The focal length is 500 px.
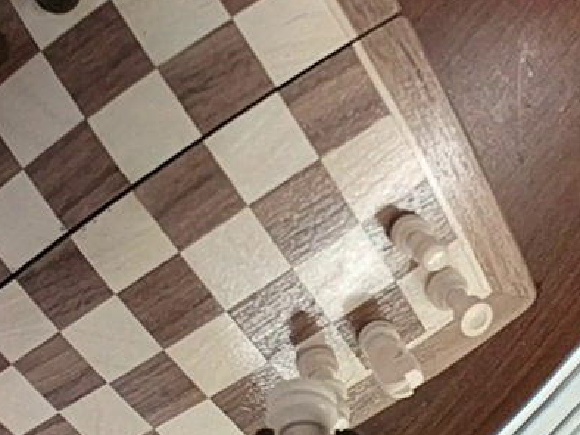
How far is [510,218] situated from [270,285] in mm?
121

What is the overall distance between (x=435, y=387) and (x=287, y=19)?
193 millimetres

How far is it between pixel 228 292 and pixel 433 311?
0.281ft

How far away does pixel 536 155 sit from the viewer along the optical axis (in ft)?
0.705

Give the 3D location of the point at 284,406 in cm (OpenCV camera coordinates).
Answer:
(-0.1, 3.9, 9.9)

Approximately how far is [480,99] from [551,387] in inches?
7.07

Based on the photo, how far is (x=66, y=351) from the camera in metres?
0.183

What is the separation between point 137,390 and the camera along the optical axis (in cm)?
19.3

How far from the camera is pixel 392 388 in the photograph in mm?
165

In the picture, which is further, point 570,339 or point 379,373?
point 570,339

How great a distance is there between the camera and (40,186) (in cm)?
16.4

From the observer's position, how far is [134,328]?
0.184m

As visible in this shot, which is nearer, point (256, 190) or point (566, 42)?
point (256, 190)

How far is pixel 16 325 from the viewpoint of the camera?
177mm

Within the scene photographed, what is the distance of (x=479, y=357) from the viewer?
243 mm

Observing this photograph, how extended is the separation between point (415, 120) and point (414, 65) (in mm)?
20

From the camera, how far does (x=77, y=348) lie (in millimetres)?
184

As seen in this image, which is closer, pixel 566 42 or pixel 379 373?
pixel 379 373

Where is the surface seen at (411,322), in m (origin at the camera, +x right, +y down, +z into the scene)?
(0.051, 0.044, 0.201)

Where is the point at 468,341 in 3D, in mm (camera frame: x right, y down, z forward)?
(80, 56, 208)

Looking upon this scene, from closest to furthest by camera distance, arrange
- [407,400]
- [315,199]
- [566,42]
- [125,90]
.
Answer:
[125,90]
[315,199]
[566,42]
[407,400]

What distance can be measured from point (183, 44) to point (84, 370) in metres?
0.134

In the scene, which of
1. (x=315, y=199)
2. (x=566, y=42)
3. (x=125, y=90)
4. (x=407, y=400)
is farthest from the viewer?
(x=407, y=400)
